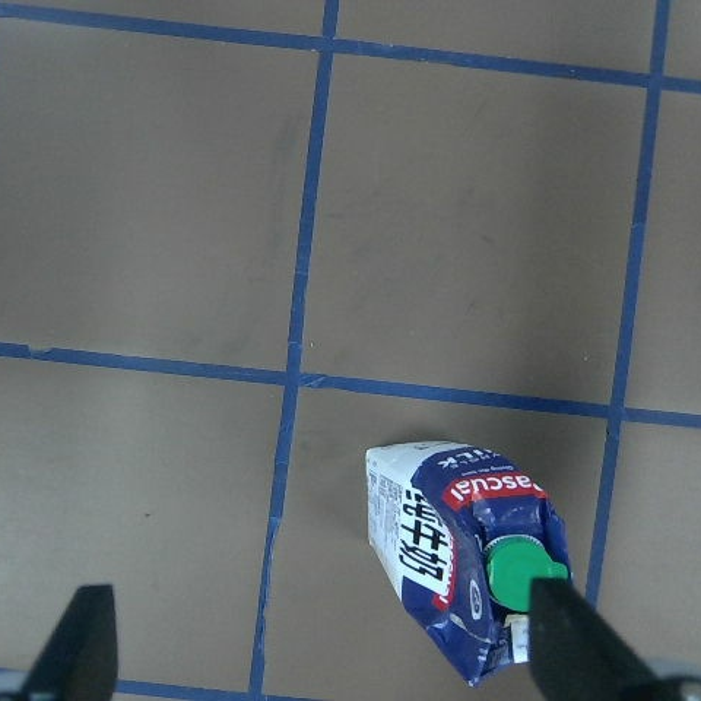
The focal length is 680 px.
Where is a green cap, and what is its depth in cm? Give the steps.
Location: (519, 558)
Opposite edges: (490, 591), (543, 548)
Apparent size = sqrt((543 - 490)**2 + (591 - 548)**2) = 68 px
Physical size ~ 3.1 cm
Depth = focal length * physical size / apparent size = 680 * 3.1 / 68 = 31.0 cm
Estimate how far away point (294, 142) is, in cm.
48.8
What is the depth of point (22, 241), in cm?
49.0
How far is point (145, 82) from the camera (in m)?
0.486
